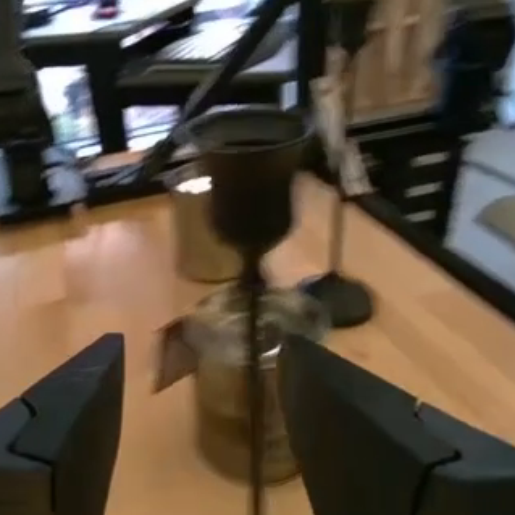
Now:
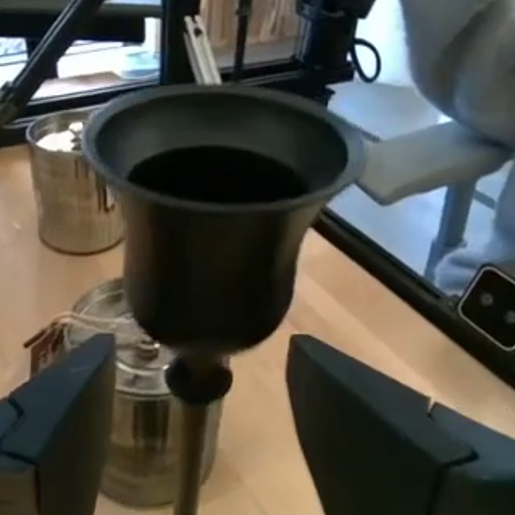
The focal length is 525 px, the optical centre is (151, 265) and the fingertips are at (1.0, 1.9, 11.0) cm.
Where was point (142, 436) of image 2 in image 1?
[244, 408]
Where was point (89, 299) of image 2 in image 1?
[209, 301]
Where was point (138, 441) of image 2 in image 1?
[240, 413]
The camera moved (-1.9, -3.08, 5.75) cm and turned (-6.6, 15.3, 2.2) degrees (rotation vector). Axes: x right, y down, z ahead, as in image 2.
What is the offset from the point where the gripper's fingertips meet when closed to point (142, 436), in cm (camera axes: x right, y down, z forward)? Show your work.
Match in image 1: (244, 408)
Lens distortion: small
With the camera's turn undone = (244, 408) rotated by (6.6, -15.3, -2.2) degrees = (106, 342)
Disparity in y = 342 - 436 = -94 px
Pixels from centre = 342 - 265 = 77 px
Depth = (focal length * move down - pixels from centre * move ahead) / disparity = (525 * (-3.08) - 77 * 5.75) / (-94) = (-1617 - 442.75) / (-94) = -2059.75 / (-94) = 21.9 cm
Right of the camera = (x - centre x) * depth / focal length = (142 - 151) * 21.9 / 525 = -0.4 cm
Down from the camera = (y - centre y) * depth / focal length = (436 - 265) * 21.9 / 525 = 7.1 cm
Offset = (right, down, depth) - fingertips = (-0.4, 7.1, 21.9) - (1.0, 1.9, 11.0) = (-1.4, 5.2, 10.9) cm
Between the fingers? no
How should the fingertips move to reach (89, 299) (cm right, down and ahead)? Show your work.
Match in image 1: (209, 301)
Lens distortion: small
With the camera's turn undone = (209, 301) rotated by (6.6, -15.3, -2.2) degrees = (68, 241)
Disparity in y = 241 - 299 = -58 px
Pixels from centre = 241 - 265 = -24 px
Depth = (focal length * move down - pixels from centre * move ahead) / disparity = (525 * (-3.08) - (-24) * 5.75) / (-58) = (-1617 - (-138)) / (-58) = -1479 / (-58) = 25.5 cm
Right of the camera = (x - centre x) * depth / focal length = (89 - 151) * 25.5 / 525 = -3.0 cm
Down from the camera = (y - centre y) * depth / focal length = (299 - 265) * 25.5 / 525 = 1.7 cm
Offset = (right, down, depth) - fingertips = (-3.0, 1.7, 25.5) - (1.0, 1.9, 11.0) = (-4.0, -0.2, 14.5) cm
Between the fingers? no
